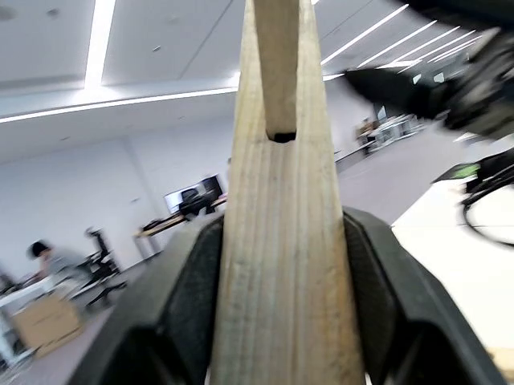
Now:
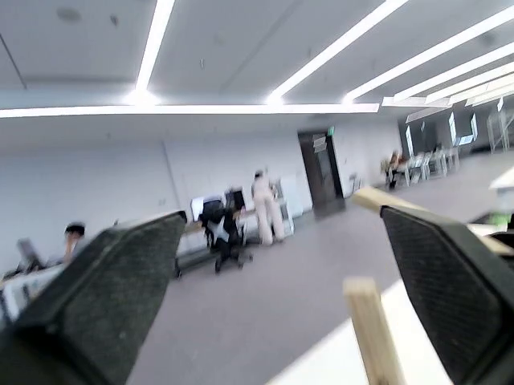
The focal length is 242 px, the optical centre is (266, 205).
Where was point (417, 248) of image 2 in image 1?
on the gripper
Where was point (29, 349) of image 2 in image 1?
on the gripper
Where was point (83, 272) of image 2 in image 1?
on the gripper
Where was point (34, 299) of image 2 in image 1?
on the gripper
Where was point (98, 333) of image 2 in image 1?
on the gripper
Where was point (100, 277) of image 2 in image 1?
on the gripper
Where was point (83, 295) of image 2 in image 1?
on the gripper
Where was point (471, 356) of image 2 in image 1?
on the gripper
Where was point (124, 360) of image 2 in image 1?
on the gripper
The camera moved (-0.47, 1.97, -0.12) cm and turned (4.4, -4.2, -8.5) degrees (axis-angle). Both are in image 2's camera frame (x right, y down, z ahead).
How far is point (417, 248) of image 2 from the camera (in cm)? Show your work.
Match in image 1: it moves with the camera, so can't triangulate
Depth ≈ 7.4 cm
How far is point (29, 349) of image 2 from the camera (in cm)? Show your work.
Match in image 1: it moves with the camera, so can't triangulate
Depth ≈ 4.3 cm
